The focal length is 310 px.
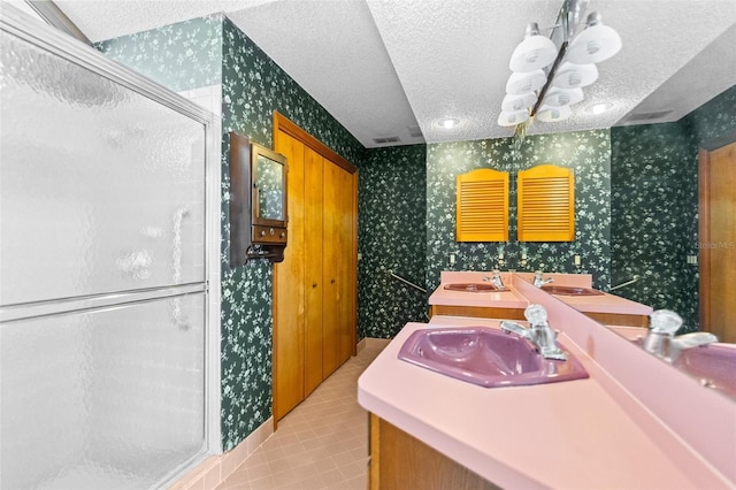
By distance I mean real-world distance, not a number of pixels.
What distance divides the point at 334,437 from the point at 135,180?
1.93 meters

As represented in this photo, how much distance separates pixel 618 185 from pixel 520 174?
1.00 m

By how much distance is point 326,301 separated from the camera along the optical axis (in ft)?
9.95

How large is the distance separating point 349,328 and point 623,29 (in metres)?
3.24

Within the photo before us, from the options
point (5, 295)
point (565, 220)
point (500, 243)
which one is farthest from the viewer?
point (500, 243)

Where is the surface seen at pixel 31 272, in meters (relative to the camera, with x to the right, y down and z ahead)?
(-1.13, 0.09, 1.05)

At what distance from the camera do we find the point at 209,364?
1711 millimetres

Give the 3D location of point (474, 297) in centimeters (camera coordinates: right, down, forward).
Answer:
(71, 35, 208)

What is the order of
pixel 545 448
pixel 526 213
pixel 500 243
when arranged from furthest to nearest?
pixel 500 243
pixel 526 213
pixel 545 448

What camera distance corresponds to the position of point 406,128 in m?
3.37

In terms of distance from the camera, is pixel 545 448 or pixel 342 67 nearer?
pixel 545 448

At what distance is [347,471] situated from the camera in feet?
5.91

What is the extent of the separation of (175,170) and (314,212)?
1.33 meters

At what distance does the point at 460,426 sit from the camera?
2.19ft

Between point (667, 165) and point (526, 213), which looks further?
point (526, 213)

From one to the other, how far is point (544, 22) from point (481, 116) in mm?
794

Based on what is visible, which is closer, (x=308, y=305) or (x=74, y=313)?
(x=74, y=313)

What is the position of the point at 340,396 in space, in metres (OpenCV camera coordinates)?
(-0.24, 1.32, 2.73)

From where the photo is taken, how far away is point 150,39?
188 cm

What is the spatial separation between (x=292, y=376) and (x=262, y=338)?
566 millimetres

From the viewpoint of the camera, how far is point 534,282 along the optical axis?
1.91 metres

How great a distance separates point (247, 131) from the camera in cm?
192

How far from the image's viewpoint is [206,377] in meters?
1.71
